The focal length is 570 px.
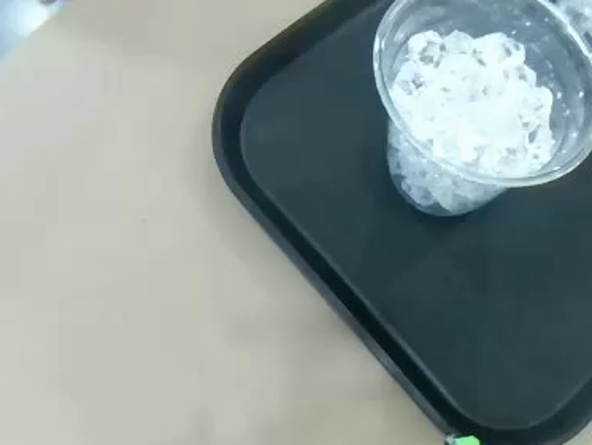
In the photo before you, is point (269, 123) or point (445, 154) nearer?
point (445, 154)

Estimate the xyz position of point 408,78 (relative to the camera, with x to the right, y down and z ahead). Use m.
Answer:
(0.045, -0.059, 0.224)

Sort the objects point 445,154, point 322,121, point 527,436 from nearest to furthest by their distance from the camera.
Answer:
point 445,154, point 527,436, point 322,121

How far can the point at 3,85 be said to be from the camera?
13.53 inches

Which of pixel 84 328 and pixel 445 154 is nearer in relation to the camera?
pixel 445 154

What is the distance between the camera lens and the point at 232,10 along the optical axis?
35.1cm

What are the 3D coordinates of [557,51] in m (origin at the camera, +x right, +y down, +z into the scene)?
(0.109, -0.075, 0.217)

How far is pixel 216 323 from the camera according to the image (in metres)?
0.309

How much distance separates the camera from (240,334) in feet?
1.002

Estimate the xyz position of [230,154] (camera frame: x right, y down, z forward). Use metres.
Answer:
(-0.036, -0.038, 0.318)

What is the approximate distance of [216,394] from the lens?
0.983 feet

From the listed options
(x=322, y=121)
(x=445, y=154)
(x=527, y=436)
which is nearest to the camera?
(x=445, y=154)

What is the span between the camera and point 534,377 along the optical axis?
0.966 ft

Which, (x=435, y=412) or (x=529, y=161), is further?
(x=435, y=412)

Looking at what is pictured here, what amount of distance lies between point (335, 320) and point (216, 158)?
0.111m

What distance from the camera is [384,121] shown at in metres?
0.332

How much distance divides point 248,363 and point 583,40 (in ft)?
0.753

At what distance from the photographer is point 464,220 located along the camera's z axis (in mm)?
317

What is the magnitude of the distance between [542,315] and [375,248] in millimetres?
105

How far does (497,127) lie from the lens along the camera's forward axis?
23.0 centimetres

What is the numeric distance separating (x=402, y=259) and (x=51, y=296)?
8.16 inches

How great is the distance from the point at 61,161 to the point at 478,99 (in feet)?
0.810

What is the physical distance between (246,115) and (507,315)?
187 millimetres
